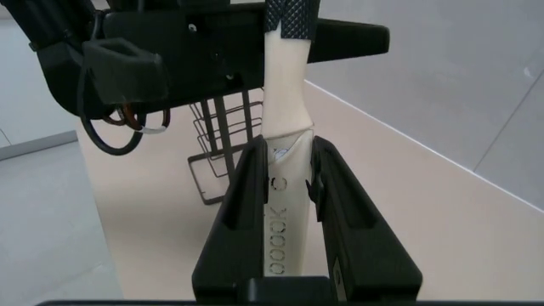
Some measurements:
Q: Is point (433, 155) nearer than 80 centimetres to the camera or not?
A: Yes.
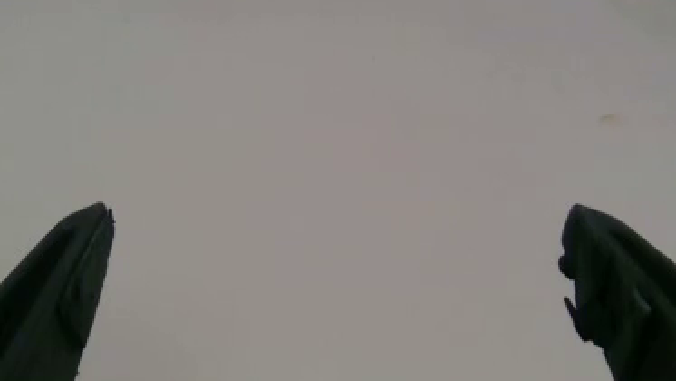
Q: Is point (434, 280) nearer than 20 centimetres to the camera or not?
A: No.
